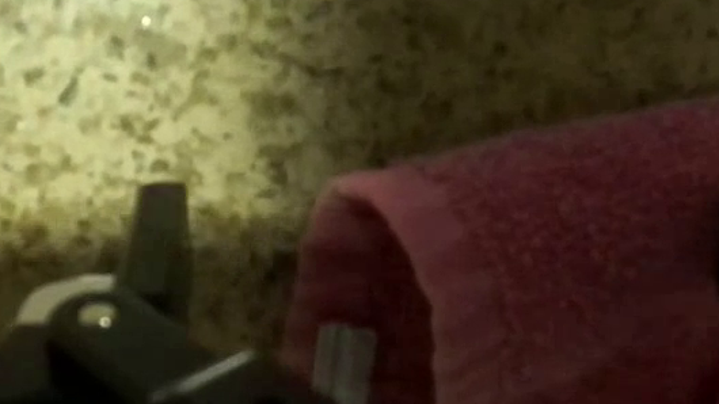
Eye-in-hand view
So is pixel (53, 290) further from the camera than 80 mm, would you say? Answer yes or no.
Yes

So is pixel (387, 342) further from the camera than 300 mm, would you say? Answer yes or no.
No

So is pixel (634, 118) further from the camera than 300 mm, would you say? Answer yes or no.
No

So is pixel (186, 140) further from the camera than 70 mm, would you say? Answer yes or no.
Yes

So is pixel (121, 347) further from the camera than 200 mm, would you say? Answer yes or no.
No

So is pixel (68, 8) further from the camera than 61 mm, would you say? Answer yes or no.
Yes

